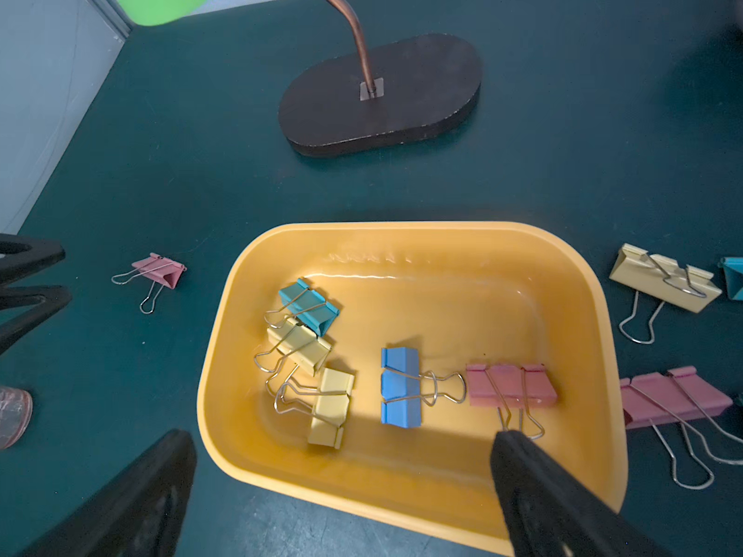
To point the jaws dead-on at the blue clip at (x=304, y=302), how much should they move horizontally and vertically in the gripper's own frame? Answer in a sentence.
Aligning the claw with the blue clip at (x=304, y=302) in the gripper's own frame takes 2.8 cm left and 6.0 cm down.
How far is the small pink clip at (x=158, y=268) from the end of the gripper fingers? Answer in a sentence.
The straight-line distance between the gripper tips and the small pink clip at (x=158, y=268) is 32.6 cm.
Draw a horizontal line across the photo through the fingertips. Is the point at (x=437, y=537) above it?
No.
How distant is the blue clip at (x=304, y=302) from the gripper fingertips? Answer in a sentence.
Measured at the fingertips, my distance to the blue clip at (x=304, y=302) is 18.9 cm.
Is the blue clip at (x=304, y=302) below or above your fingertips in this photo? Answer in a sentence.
In the photo, the blue clip at (x=304, y=302) is above the fingertips.
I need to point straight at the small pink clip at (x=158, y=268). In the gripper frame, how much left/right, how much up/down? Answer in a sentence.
The sideways and vertical offset from the gripper's axis to the small pink clip at (x=158, y=268) is 19.8 cm left and 6.3 cm down.
